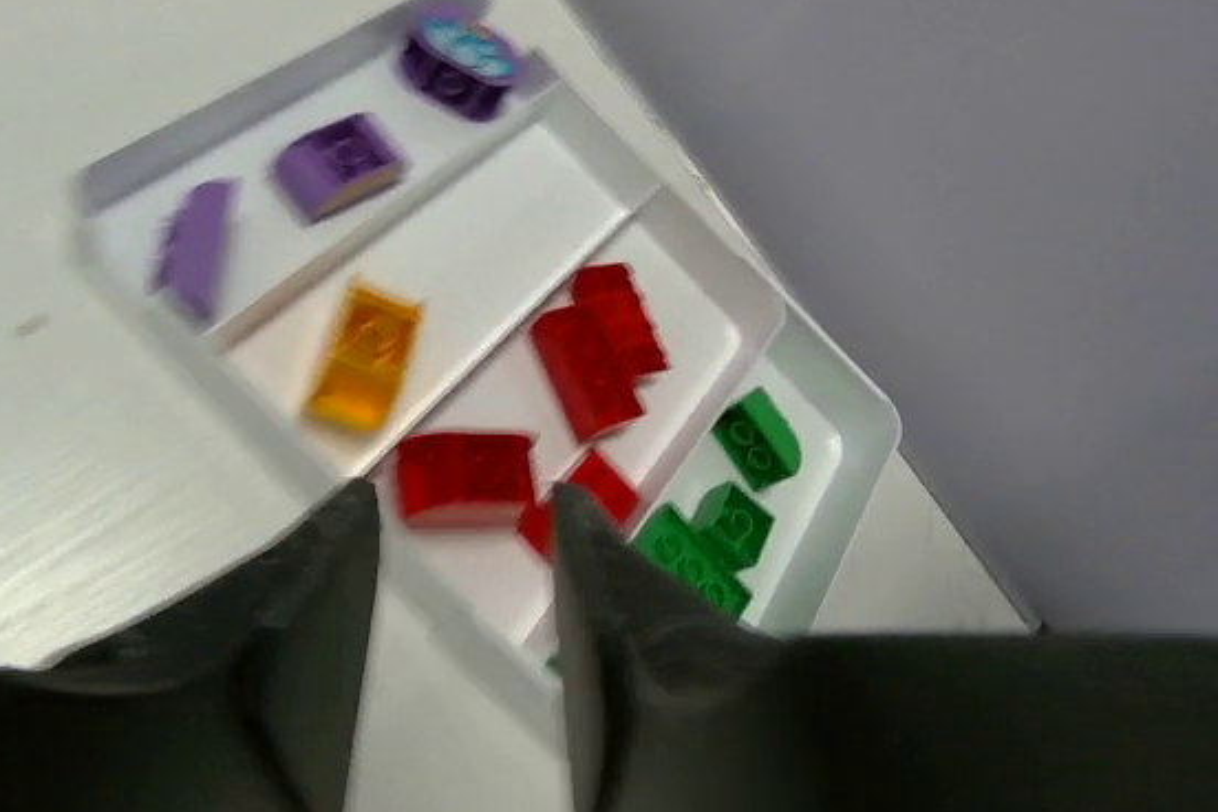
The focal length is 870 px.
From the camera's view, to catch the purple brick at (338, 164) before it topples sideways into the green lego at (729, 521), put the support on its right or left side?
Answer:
right
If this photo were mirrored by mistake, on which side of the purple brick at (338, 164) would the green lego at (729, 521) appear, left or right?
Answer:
left
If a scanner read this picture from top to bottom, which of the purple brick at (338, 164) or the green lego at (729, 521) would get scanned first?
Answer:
the purple brick
